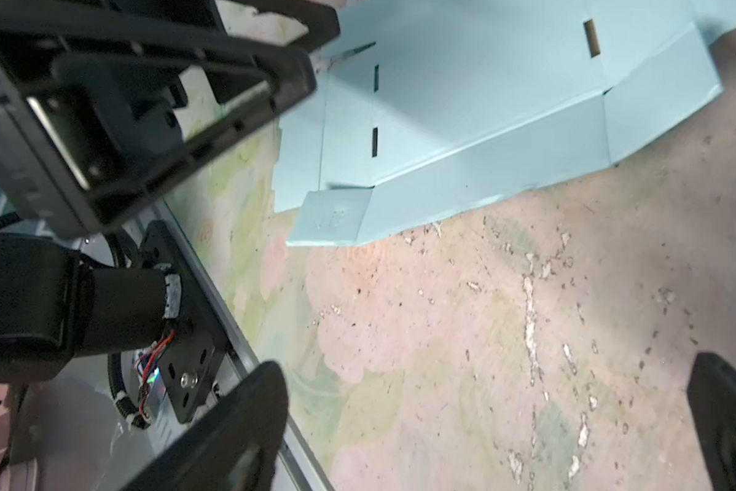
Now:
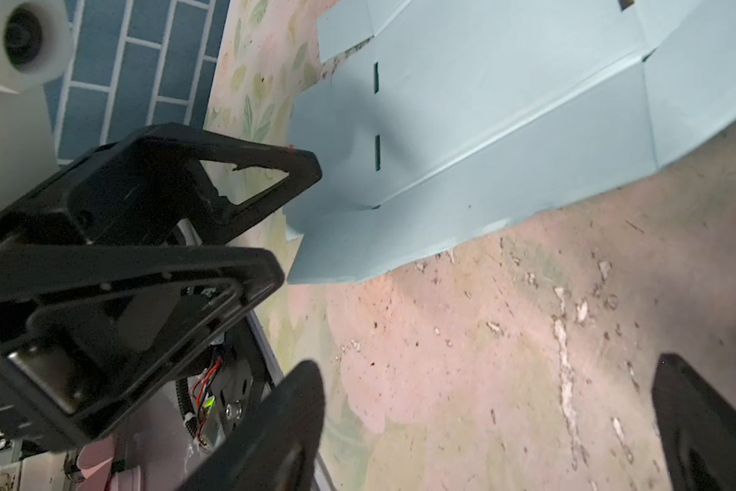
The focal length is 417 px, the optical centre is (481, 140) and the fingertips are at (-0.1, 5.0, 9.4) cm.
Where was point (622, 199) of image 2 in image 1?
[581, 189]
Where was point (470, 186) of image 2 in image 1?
[464, 171]
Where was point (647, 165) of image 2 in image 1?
[603, 162]
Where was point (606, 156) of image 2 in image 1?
[577, 155]
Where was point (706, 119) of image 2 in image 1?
[643, 135]
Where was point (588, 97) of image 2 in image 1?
[562, 114]
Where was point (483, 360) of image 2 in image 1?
[461, 312]
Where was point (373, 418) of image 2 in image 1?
[351, 371]
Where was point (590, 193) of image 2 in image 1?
[564, 179]
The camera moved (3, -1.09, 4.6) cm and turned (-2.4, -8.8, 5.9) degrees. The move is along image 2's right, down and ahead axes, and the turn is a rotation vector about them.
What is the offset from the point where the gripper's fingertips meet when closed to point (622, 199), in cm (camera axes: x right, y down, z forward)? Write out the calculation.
Same point in image 1: (581, 189)
Lens distortion: small
Without the rotation = (581, 189) rotated by (2.4, 8.8, -5.9) degrees = (655, 159)
Shift in y = 159 - 199 = -40 px
Pixels from centre = 159 - 140 = 19 px
Depth = (focal length * move down - pixels from centre * move ahead) / shift = (417 * (-1.09) - 19 * 4.6) / (-40) = (-454.53 - 87.4) / (-40) = -541.93 / (-40) = 13.5 cm
Right of the camera = (x - centre x) * depth / focal length = (622 - 481) * 13.5 / 417 = 4.6 cm
Down from the camera = (y - centre y) * depth / focal length = (199 - 140) * 13.5 / 417 = 1.9 cm
Offset = (right, down, depth) - fingertips = (4.6, 1.9, 13.5) - (-0.1, 5.0, 9.4) = (4.7, -3.1, 4.1) cm
If I closed now, would that point be between the fingertips? no
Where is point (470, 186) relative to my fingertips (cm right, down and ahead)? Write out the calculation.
Same point in image 1: (464, 171)
Lens distortion: small
Without the rotation = (464, 171) rotated by (2.4, 8.8, -5.9) degrees = (531, 152)
Shift in x = 531 - 470 = 61 px
Pixels from centre = 531 - 481 = 50 px
Depth = (focal length * move right - pixels from centre * move ahead) / shift = (417 * 3 - 50 * 4.6) / 61 = (1251 - 230) / 61 = 1021 / 61 = 16.7 cm
Right of the camera: about -0.5 cm
Down from the camera: about 1.7 cm
Offset = (right, down, depth) - fingertips = (-0.5, 1.7, 16.7) - (-0.1, 5.0, 9.4) = (-0.4, -3.3, 7.3) cm
If I closed now, would that point be between the fingertips? no
